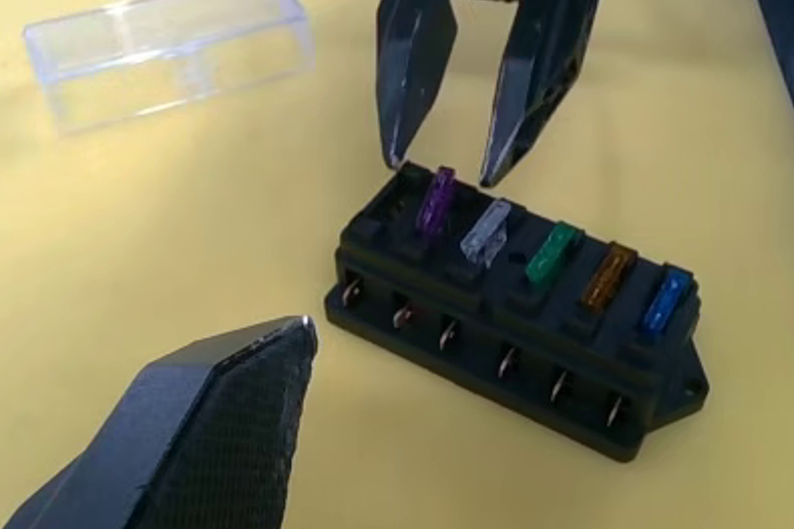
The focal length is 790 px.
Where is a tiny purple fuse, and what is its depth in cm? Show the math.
Location: (435, 210)
Endpoints: (424, 239), (450, 169)
Span in pixels = √((450 - 424)² + (239 - 169)²) = 75 px
Real span ≈ 2.0 cm
Depth = focal length × real span / span in pixels = 790 × 2.0 / 75 = 21.1 cm
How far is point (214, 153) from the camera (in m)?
0.259
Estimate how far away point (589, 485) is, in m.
0.202
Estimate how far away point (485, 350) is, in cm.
20.5
